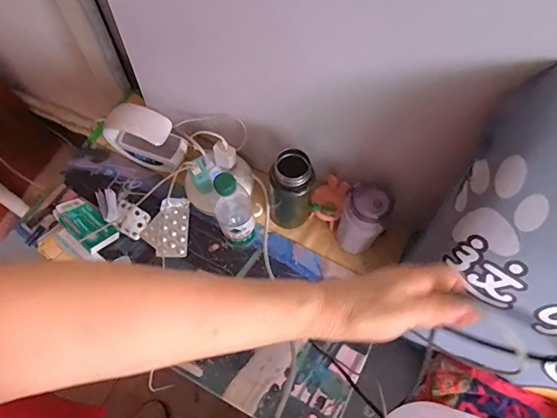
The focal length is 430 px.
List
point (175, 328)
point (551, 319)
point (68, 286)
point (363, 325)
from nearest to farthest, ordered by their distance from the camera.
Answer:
point (68, 286) → point (175, 328) → point (363, 325) → point (551, 319)

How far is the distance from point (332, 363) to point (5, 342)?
59.1 cm

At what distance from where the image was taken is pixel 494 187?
45.3cm

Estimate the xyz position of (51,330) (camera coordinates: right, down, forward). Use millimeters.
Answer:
(-128, 69, 241)

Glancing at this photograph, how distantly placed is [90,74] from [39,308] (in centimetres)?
129.0

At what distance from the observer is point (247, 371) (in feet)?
2.392

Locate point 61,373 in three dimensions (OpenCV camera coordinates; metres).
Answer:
(-0.130, 0.099, 0.256)

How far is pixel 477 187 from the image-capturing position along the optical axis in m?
0.473

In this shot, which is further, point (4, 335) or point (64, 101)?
point (64, 101)

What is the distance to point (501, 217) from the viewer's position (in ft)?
1.492

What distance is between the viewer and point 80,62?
1.333 meters

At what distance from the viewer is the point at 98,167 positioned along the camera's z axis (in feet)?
2.874

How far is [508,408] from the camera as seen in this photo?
0.702 m

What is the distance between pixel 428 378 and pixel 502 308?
0.845 feet

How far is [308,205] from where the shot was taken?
2.715 ft

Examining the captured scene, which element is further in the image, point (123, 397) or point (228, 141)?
point (123, 397)

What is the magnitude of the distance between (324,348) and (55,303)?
56.4cm

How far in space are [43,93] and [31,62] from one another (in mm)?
99

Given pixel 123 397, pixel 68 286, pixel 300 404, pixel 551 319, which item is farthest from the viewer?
pixel 123 397

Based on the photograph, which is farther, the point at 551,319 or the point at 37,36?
the point at 37,36

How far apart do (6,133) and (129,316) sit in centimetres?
152.9

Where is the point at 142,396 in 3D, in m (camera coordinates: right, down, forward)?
(-0.403, 0.556, 1.267)

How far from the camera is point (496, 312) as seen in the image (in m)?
0.550
